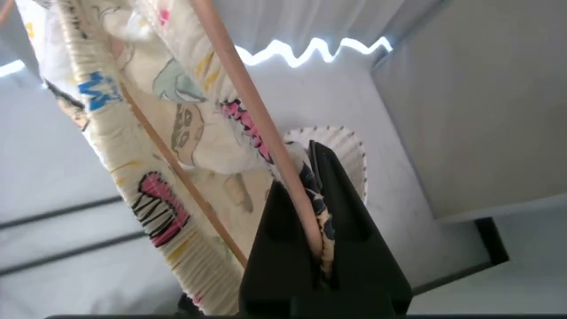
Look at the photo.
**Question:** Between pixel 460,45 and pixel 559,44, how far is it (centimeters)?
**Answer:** About 28.7 centimeters.

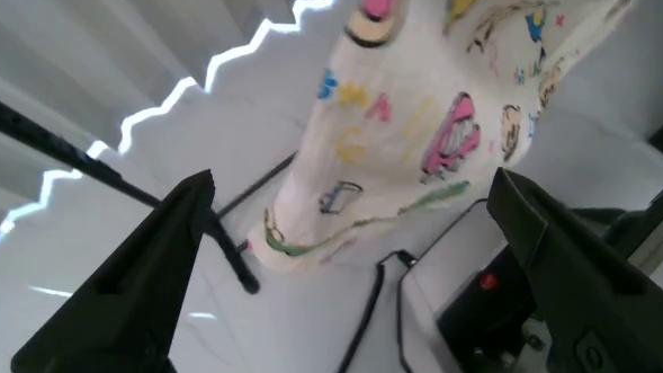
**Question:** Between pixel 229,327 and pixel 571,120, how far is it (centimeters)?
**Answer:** About 113.4 centimeters.

